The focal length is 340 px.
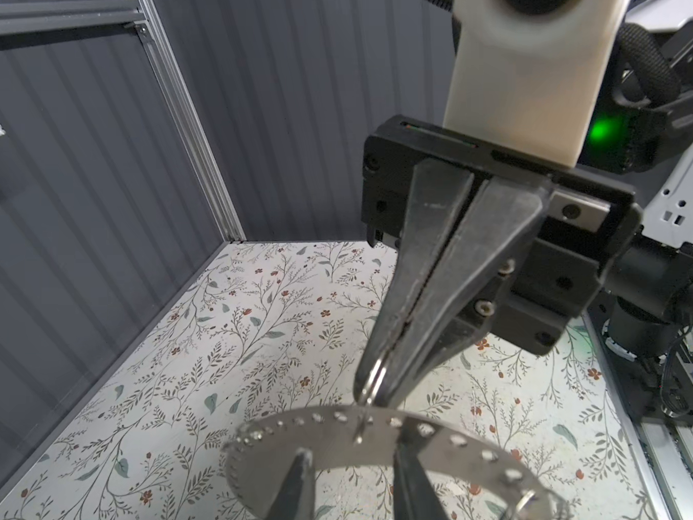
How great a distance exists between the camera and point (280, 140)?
0.738m

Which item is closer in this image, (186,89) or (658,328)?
(658,328)

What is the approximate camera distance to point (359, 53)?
606mm

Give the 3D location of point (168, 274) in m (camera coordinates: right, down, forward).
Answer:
(-0.373, 0.030, 0.728)

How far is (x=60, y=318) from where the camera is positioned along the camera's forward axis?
0.533 m

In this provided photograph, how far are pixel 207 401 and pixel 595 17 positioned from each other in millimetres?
537

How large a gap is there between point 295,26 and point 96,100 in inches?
13.96

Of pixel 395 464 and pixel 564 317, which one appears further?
pixel 564 317

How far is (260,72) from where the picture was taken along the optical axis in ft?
2.202

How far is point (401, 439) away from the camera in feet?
0.292

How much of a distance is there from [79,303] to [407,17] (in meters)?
0.681

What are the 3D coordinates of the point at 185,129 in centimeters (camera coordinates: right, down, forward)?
(-34.8, -26.3, 75.7)

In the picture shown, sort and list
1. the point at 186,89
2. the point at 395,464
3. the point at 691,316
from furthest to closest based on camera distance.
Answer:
1. the point at 186,89
2. the point at 691,316
3. the point at 395,464

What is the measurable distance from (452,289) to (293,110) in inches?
26.49

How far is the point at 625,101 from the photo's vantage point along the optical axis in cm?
18.7

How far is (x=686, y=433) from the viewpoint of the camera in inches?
13.38

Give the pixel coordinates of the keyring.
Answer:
(451,441)

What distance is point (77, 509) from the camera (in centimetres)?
39.8
